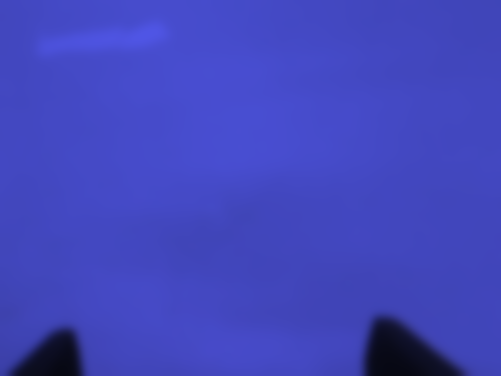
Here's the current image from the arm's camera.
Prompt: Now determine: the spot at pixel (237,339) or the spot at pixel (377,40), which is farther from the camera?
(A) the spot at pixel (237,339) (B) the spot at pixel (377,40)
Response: A

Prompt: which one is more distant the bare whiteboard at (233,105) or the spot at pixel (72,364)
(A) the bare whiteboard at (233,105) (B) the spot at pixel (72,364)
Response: A

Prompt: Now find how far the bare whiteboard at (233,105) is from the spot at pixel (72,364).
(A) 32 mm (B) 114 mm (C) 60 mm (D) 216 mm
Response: B

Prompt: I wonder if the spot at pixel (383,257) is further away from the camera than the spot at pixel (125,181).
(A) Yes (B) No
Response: B

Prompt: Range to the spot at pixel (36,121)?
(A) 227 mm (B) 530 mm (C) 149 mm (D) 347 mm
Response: A

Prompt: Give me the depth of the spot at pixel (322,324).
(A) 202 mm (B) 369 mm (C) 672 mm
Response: A

